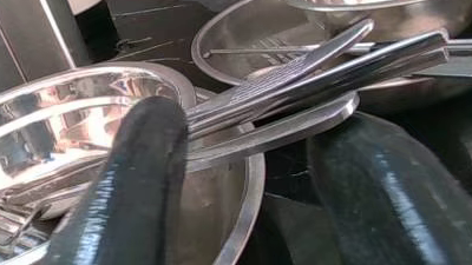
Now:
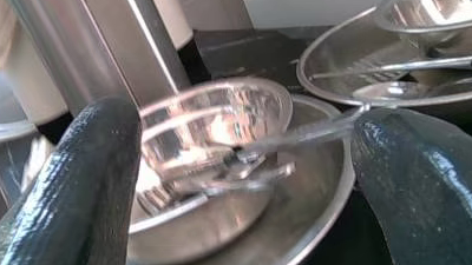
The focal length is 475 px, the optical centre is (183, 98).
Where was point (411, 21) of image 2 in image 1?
[320, 0]
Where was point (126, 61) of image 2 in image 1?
[7, 17]
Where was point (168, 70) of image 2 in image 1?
[58, 31]
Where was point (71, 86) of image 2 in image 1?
out of view
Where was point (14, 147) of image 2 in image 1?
out of view
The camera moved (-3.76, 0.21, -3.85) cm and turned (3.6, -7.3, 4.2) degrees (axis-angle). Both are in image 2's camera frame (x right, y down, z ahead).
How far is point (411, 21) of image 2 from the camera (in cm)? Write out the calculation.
Match in image 1: (320, 0)
Lens distortion: small
Corrected for the turn = (320, 0) rotated by (-3.6, 7.3, -4.2) degrees = (379, 15)
Disparity in x = 379 − 411 = -32 px
Pixels from centre = 379 − 183 = 196 px
Depth = (focal length × move right − pixels from centre × move ahead) / disparity = (475 × (-3.76) − 196 × (-3.85)) / (-32) = (-1786 − (-754.6)) / (-32) = -1031.4 / (-32) = 32.2 cm
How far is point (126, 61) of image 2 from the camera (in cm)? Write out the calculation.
Match in image 1: (7, 17)
Lens distortion: small
Corrected for the turn = (7, 17) rotated by (-3.6, 7.3, -4.2) degrees = (70, 60)
Disparity in x = 70 − 126 = -56 px
Pixels from centre = 70 − 183 = -113 px
Depth = (focal length × move right − pixels from centre × move ahead) / disparity = (475 × (-3.76) − (-113) × (-3.85)) / (-56) = (-1786 − 435.05) / (-56) = -2221.05 / (-56) = 39.7 cm
